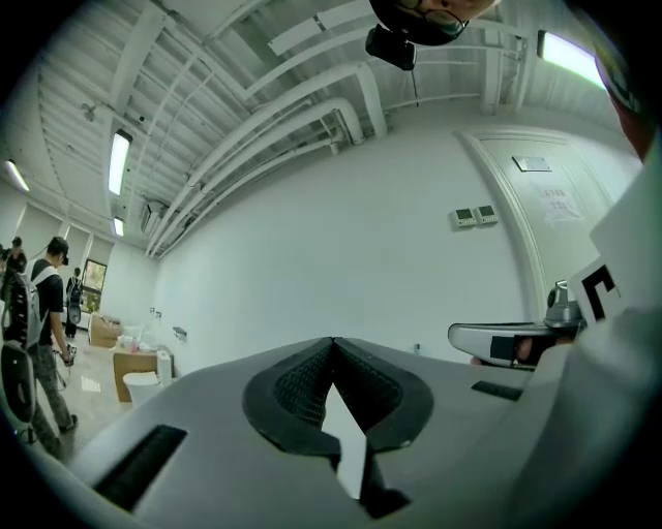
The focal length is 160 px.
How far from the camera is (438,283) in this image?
543mm

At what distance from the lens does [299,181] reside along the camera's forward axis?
1.117 m

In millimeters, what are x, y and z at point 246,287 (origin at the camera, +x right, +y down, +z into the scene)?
(-611, 175, 1013)

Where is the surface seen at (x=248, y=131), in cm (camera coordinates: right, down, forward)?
(-59.4, -92.8, 82.3)

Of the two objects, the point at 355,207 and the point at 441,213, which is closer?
the point at 441,213

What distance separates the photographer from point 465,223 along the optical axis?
53.9 centimetres

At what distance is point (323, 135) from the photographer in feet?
3.280

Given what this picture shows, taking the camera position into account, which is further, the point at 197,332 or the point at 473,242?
the point at 197,332

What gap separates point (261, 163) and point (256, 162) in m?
0.143

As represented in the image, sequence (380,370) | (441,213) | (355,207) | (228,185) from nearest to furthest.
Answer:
(380,370), (441,213), (355,207), (228,185)

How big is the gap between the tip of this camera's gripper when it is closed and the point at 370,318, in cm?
55.6

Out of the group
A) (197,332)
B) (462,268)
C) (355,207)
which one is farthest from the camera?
(197,332)

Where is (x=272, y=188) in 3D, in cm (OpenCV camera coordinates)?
(-54.1, -66.7, 126.2)

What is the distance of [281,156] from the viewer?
1.026 meters

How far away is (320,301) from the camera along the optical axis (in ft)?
2.434

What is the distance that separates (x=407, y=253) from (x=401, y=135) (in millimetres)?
867

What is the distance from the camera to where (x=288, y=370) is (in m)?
0.063

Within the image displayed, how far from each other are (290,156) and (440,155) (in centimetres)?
101.9

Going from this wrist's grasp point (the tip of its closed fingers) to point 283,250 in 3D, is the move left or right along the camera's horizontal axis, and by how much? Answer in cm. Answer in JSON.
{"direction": "left", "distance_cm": 31.7}

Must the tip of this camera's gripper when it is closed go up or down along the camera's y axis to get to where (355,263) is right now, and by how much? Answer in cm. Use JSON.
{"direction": "up", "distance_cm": 5.0}

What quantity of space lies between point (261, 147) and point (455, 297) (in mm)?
1509

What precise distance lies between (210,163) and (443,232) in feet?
5.842

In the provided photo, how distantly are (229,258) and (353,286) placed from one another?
3.821 ft

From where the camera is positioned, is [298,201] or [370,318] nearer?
[370,318]

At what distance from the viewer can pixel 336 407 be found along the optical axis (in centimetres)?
56.1

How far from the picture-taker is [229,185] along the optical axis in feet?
4.557

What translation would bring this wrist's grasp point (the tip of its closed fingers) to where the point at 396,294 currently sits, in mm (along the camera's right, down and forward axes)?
(249, 76, 490)
